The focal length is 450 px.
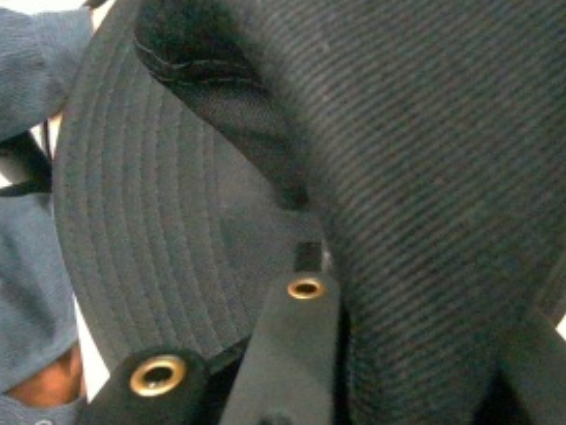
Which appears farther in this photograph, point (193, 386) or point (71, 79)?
point (71, 79)

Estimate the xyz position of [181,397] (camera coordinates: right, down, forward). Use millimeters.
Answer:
(-13, 24, 61)

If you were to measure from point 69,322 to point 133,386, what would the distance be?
41.4 cm

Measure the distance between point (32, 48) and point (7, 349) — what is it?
256mm

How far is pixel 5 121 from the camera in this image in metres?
0.442

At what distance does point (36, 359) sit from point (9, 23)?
290mm

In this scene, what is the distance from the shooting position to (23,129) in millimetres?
462

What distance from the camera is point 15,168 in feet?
2.028

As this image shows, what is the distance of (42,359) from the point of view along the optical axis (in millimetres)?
408

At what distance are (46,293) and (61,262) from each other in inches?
1.21

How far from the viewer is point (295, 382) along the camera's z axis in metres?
0.062

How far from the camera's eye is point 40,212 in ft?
1.602

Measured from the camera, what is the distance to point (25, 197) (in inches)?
20.12

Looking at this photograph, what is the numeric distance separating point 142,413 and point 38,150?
2.075ft

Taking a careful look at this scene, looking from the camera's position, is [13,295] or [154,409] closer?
[154,409]

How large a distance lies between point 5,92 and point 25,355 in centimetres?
23.1

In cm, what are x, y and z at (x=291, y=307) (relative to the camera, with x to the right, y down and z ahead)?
(0.2, 1.6, 7.8)

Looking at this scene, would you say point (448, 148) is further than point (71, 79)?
No

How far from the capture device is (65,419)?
384mm

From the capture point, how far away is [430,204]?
5.4cm

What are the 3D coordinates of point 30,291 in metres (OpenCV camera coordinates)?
(-0.231, 0.072, 0.439)
